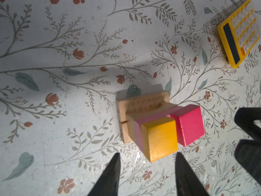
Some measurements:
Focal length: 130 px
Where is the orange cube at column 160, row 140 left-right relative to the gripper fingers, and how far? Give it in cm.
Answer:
1.3 cm to the right.
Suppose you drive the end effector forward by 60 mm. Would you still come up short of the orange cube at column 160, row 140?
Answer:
no
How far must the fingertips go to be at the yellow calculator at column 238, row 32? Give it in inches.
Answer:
About 11.2 in.
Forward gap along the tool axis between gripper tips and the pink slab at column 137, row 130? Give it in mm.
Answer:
38 mm or so.
